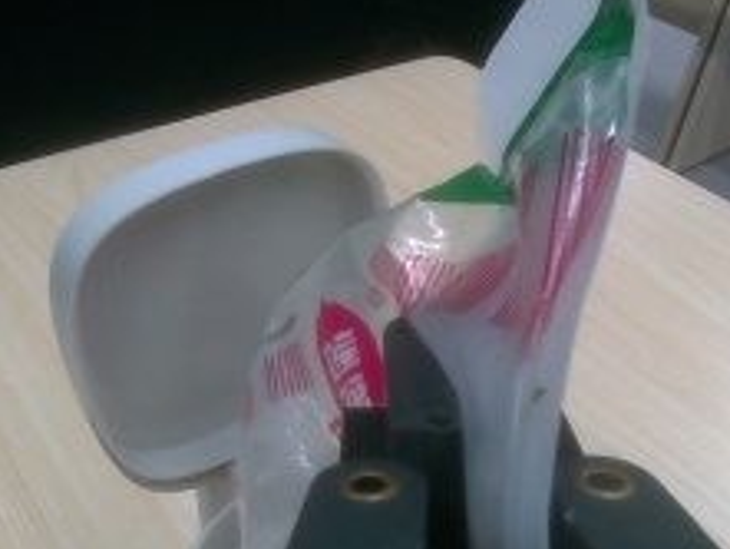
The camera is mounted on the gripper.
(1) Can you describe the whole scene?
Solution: A light wooden table fills most of the view, with a very dark area behind it at the upper left. A clear plastic bag with red and green printing stands up by the dark gripper jaws at the bottom. To its left is a grey-white lid with rounded corners, tilted upright so its hollow side shows.
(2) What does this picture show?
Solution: Dark gripper jaws are at a clear plastic bag with red and green printing, next to a grey-white lid on a light wooden table.
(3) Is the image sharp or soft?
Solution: The image is soft and a bit blurry, with little fine detail.
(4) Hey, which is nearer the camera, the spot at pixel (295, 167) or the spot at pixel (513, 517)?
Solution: spot at pixel (513, 517)
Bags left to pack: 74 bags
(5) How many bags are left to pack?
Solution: There are 74 bags left to pack.
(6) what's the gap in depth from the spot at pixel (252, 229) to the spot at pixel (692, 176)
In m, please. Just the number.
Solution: 1.686
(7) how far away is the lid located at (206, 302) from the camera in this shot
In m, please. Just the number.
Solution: 0.148
